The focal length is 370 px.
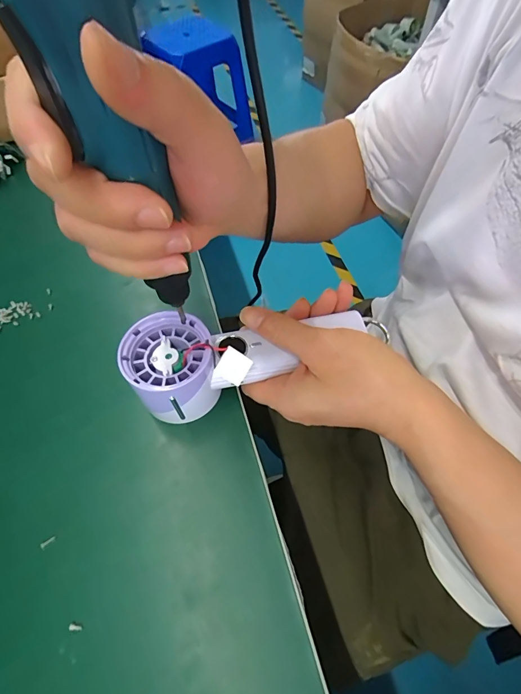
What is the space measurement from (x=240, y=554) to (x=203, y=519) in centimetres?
3.3

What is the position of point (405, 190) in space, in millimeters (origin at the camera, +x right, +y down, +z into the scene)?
(135, -146, 349)

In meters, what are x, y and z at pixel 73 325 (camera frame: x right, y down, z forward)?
(-0.171, -0.020, 0.342)

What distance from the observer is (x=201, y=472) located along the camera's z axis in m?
0.268

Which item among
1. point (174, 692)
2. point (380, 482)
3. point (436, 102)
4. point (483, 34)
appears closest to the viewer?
point (174, 692)

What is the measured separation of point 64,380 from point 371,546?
1.039 feet

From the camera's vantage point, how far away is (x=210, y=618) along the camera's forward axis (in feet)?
0.715

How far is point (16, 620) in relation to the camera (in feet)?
0.718

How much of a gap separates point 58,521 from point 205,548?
0.101 m

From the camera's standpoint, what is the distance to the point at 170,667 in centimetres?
20.9

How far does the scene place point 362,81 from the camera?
149.7 cm

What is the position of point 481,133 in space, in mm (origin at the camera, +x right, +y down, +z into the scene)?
(144, -139, 243)

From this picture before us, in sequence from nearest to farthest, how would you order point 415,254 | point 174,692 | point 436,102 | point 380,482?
point 174,692
point 436,102
point 415,254
point 380,482

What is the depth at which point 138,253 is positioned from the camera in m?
0.178

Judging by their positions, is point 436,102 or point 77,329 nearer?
point 436,102

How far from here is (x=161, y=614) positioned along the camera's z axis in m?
0.222

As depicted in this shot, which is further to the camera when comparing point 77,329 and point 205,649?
point 77,329

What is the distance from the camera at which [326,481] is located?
1.249ft

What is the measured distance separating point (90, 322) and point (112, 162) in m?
0.225

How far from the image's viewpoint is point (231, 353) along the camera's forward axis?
0.249 m

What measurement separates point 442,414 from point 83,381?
0.276 meters

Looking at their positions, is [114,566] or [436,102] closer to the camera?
[114,566]

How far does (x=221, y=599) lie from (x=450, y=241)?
0.946 ft
